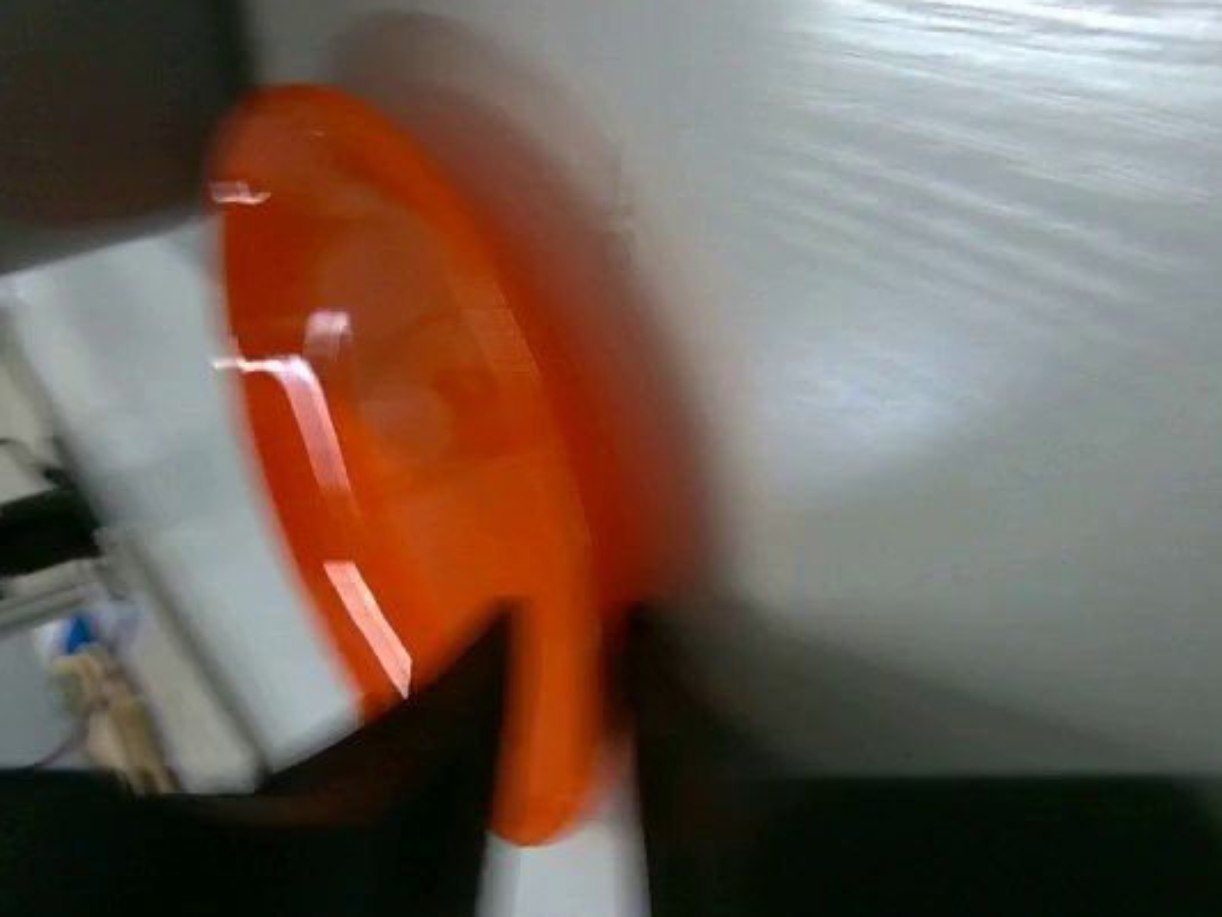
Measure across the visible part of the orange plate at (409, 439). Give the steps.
True span ≈ 13.1 cm
Edges: (308, 87), (522, 841)
Span in pixels = √((522 − 308)² + (841 − 87)²) = 784 px
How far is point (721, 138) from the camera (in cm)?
9.5
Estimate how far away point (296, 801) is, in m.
0.066
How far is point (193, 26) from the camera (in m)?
0.179
